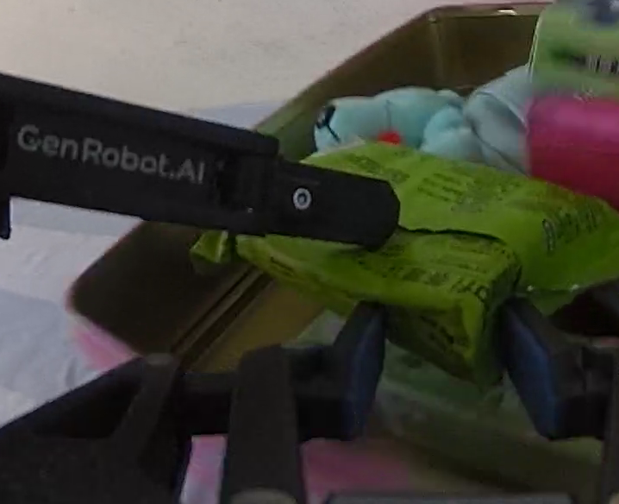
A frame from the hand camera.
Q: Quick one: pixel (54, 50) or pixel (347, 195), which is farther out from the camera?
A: Pixel (54, 50).
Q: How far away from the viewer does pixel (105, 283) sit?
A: 20.4 cm.
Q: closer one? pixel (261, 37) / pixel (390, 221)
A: Pixel (390, 221).
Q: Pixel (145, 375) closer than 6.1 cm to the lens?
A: No.
